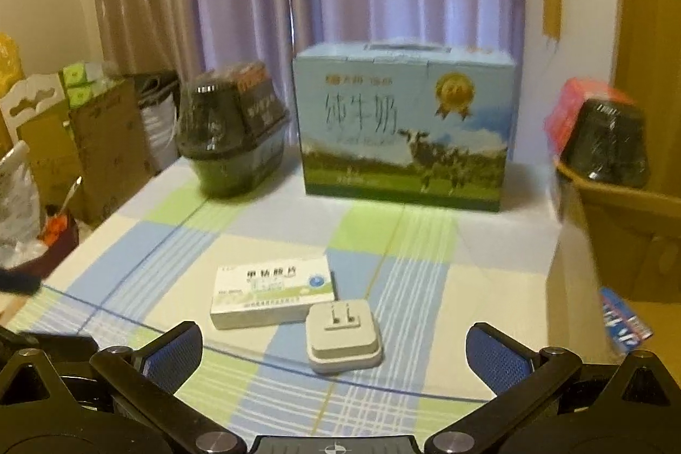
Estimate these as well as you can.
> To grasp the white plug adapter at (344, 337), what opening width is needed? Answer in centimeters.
about 6.4 centimeters
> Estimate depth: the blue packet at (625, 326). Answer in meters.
about 0.297 meters
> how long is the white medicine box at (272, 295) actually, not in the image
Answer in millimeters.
about 122 millimeters
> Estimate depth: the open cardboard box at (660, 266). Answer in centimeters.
about 32.4 centimeters
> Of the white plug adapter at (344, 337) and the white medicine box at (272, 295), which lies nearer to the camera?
the white plug adapter
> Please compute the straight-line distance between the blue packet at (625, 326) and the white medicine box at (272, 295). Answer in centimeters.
about 34.4 centimeters
